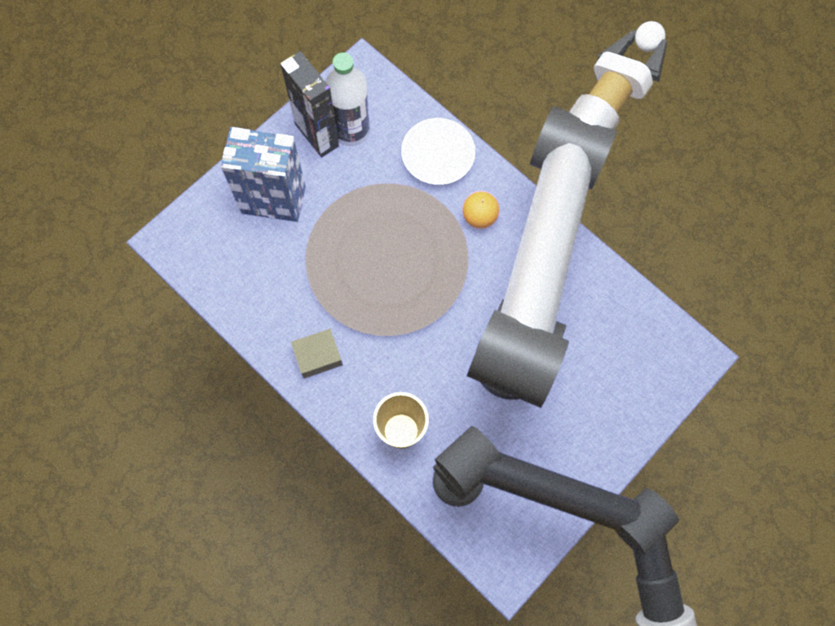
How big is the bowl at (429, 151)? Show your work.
Actual span ≈ 12.2 cm
Edge pixels: (402, 151), (474, 151)
Span in the image = 474 − 402 = 72 px
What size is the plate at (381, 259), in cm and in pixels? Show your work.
Actual span ≈ 26.7 cm
Edge pixels: (305, 259), (468, 259)
Span in the image = 468 − 305 = 163 px
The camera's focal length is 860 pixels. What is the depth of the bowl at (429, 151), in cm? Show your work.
Depth = focal length × actual span ÷ span in the image = 860 × 12.2 ÷ 72 = 145.7 cm
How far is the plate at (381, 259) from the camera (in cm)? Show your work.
Depth = focal length × actual span ÷ span in the image = 860 × 26.7 ÷ 163 = 140.9 cm
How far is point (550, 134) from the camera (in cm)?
121.3
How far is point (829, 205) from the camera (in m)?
2.439
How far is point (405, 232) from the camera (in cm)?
142.6
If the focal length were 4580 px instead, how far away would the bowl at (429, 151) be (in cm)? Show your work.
Depth = focal length × actual span ÷ span in the image = 4580 × 12.2 ÷ 72 = 776.1 cm
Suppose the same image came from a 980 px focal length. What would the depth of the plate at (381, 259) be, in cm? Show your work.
Depth = focal length × actual span ÷ span in the image = 980 × 26.7 ÷ 163 = 160.5 cm
